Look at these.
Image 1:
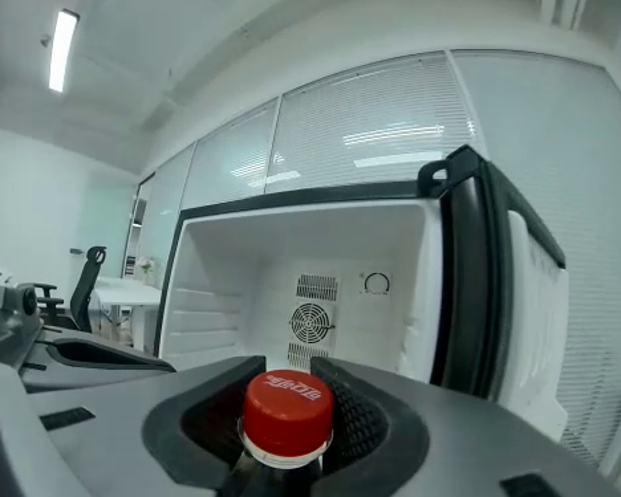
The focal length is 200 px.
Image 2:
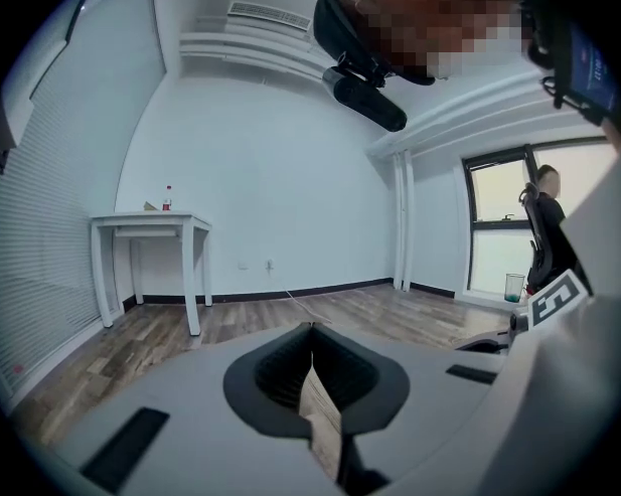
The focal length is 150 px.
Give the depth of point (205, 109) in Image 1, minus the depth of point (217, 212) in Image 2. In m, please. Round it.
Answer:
0.6
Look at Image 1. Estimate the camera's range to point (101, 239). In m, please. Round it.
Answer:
2.3
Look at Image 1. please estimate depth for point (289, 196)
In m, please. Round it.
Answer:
0.2
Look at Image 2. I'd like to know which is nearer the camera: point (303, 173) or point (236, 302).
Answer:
point (236, 302)
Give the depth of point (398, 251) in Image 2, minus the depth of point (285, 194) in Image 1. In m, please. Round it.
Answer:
1.8
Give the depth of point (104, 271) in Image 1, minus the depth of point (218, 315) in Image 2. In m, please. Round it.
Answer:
1.2
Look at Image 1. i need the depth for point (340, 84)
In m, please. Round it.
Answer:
1.1
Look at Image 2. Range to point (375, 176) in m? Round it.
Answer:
2.1
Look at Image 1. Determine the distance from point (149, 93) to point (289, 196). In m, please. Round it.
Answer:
3.7
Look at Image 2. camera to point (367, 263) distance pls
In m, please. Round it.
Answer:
2.1
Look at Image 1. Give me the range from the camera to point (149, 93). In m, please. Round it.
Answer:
2.0
